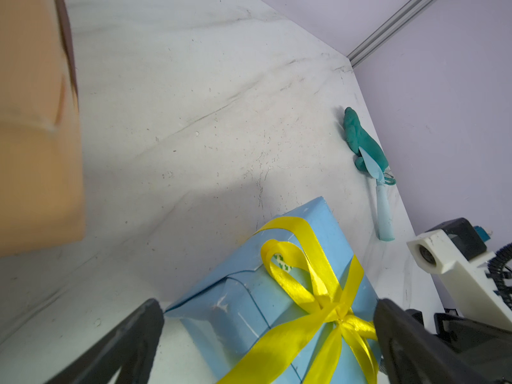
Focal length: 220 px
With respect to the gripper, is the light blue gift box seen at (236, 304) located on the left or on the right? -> left
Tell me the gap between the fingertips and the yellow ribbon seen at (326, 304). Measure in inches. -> 2.8 in
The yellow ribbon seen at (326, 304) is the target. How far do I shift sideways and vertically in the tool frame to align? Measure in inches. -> right 1.5 in, down 1.8 in
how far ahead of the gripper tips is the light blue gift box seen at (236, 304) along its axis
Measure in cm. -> 1.7 cm
